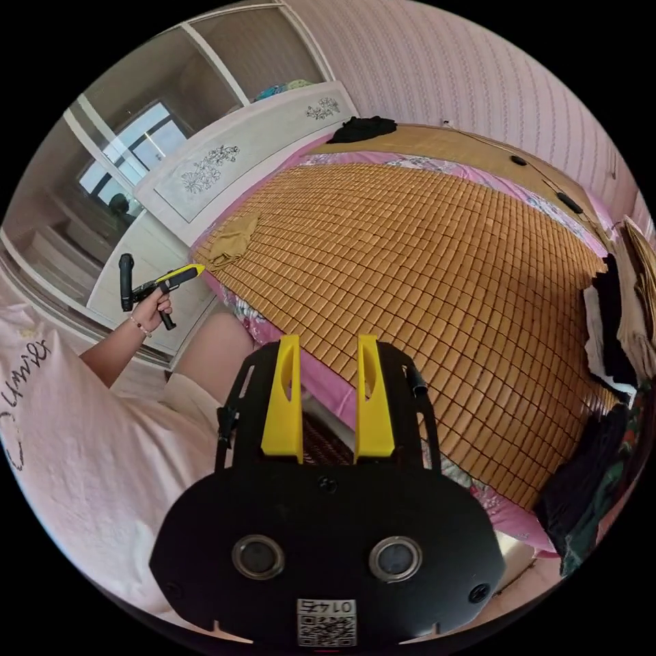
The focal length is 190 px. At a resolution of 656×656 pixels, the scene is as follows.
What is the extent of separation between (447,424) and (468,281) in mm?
294

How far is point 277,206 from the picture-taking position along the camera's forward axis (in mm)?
732

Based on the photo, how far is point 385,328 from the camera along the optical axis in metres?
0.364

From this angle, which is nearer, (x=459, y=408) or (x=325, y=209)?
(x=459, y=408)

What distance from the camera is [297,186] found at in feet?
2.512

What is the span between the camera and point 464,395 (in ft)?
0.898

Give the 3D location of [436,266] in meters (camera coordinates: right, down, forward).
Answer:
(0.244, -0.156, 0.385)

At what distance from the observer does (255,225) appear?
70.1 cm

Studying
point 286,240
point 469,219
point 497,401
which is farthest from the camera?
point 286,240

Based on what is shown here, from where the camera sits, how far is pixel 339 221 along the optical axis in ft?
1.788

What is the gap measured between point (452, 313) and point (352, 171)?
2.625 feet

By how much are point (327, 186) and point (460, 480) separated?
1010mm

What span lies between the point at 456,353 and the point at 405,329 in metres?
0.107

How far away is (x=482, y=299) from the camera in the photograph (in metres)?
0.320

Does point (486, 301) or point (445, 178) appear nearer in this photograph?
point (486, 301)

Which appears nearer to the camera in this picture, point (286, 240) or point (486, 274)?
point (486, 274)

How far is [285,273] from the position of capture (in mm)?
518

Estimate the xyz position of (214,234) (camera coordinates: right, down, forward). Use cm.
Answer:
(-63.3, -54.1, 85.3)

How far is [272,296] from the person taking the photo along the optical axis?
1.622 ft

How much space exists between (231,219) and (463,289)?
3.649ft

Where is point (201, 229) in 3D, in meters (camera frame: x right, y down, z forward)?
(-0.828, -0.672, 0.959)

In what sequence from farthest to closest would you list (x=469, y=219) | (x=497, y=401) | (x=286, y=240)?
(x=286, y=240), (x=469, y=219), (x=497, y=401)

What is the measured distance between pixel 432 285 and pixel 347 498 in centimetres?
41.8
